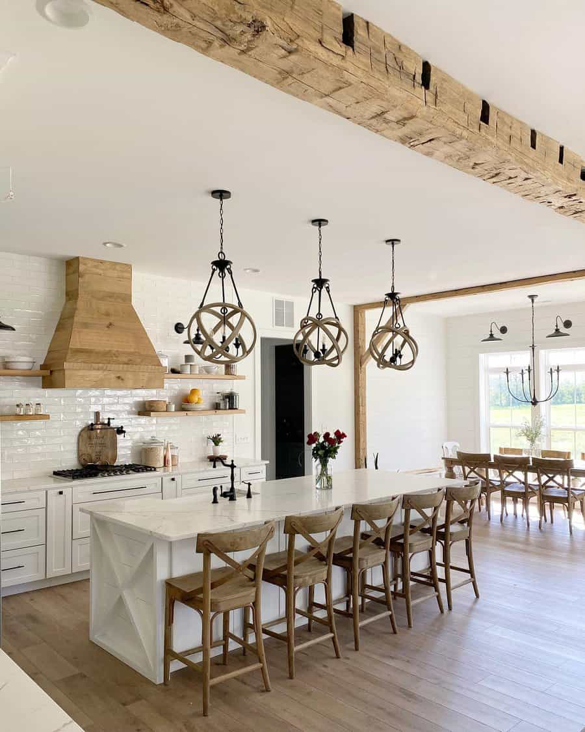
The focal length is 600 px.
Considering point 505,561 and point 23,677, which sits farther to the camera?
point 505,561

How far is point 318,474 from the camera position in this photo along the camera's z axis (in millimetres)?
4613

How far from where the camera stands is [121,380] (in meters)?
5.55

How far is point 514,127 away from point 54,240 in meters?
3.64

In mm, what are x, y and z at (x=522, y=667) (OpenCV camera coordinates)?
(1336, 1744, 3488)

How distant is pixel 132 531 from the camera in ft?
11.7

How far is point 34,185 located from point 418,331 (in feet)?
24.1

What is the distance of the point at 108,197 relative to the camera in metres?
3.87

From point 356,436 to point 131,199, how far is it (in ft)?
17.7

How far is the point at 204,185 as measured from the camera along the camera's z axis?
143 inches

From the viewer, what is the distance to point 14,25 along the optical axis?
2080 mm

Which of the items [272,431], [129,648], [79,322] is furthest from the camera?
[272,431]

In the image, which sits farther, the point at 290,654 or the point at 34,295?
the point at 34,295

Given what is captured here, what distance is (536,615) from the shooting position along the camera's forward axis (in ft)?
14.0

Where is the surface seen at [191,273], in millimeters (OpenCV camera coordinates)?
(-1045, -954, 6219)

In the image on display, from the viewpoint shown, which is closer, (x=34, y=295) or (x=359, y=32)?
(x=359, y=32)

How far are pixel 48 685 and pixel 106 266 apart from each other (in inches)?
141

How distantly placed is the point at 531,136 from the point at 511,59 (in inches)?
25.6

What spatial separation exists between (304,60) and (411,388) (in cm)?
822

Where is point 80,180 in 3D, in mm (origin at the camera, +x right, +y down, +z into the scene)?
(-1254, -1094, 3555)

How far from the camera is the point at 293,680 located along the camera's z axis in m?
3.33

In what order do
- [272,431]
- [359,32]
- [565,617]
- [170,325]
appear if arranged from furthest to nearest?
[272,431] > [170,325] > [565,617] > [359,32]

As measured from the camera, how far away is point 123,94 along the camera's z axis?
2.55m
